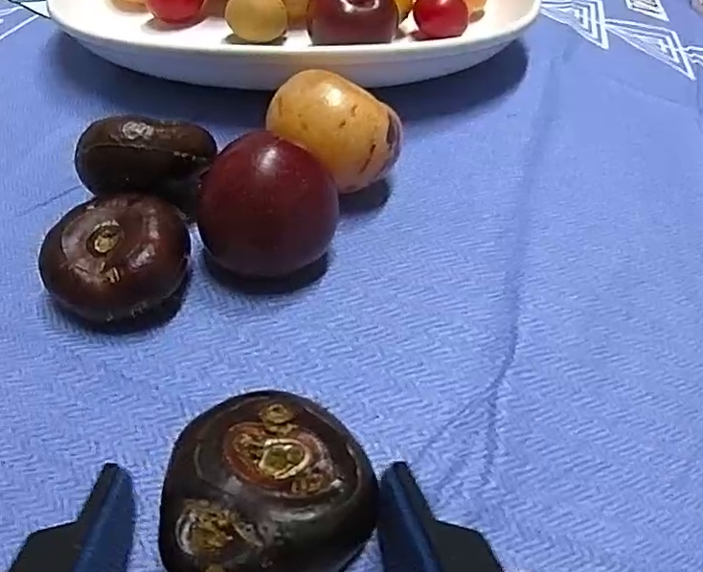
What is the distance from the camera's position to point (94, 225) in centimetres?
15.1

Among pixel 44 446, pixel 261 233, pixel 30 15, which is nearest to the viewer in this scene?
pixel 44 446

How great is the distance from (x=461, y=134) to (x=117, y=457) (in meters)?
0.175

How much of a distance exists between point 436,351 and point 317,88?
3.40 inches

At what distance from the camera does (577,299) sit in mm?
173

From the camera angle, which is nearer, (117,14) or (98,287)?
(98,287)

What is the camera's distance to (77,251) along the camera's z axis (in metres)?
0.145

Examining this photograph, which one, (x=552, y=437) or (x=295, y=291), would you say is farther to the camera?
(x=295, y=291)

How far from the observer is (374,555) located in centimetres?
11.5

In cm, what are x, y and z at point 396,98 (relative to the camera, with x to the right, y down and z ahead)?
(2.1, -8.0, 24.4)

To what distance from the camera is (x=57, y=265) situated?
14.3cm

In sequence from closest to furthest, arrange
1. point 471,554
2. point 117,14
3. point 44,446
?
1. point 471,554
2. point 44,446
3. point 117,14

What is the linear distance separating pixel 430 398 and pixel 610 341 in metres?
0.061

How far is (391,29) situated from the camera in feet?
0.753

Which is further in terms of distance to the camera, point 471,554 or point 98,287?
point 98,287

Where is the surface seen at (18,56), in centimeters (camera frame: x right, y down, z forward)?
(-17.7, -13.2, 27.0)

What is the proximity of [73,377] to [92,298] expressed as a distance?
2.2 cm

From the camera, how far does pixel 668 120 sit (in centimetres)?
26.4

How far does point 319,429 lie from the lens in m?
0.115

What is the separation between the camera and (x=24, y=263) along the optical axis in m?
0.165

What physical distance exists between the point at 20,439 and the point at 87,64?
8.20 inches

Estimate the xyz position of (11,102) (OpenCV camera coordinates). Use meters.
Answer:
(-0.156, -0.091, 0.235)

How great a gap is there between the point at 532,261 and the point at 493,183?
0.039 meters
